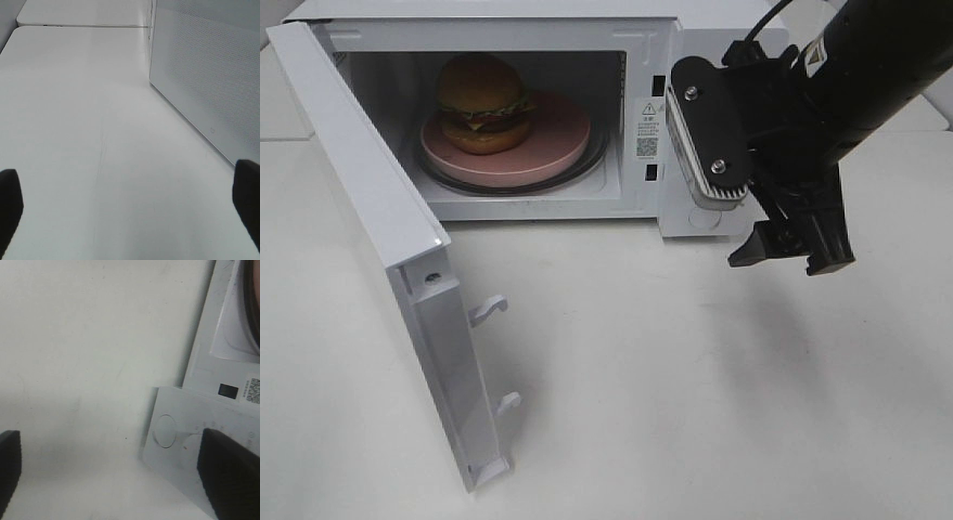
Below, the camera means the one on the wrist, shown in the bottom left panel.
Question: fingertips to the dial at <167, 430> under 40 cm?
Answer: Yep.

